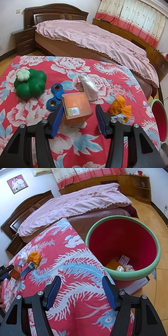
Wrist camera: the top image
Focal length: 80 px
### Is the distance from the camera to the orange box at (77, 108) greater than the distance to the white crumpled paper at (88, 86)?
No.

### Who's closer to the camera, the blue fidget spinner at (55, 95) or the bed at (94, 39)?
blue fidget spinner

### Camera distance of the crumpled orange wrapper at (119, 106), in cm? Just the number.
17.1

### Roughly how far is the white crumpled paper at (88, 86) from the bed at (94, 39) in the actual scene, in cm? Just the number.
75.2

### How far are the red flowered tablecloth at (17, 116) and the green clover-shaped toy at (30, 84) from each other, in cm? Just the number.
8.2

### What is the distance between the camera and the green clover-shaped toy at (30, 84), in cm? Just the number.
15.1

### How far back from the lens is the red flowered tablecloth at (17, 116), in cm? Just the number.
11.7

### how far is it the spot at pixel (137, 50) to the blue fidget spinner at (55, 95)
In cm, please. Just the number.
154.4

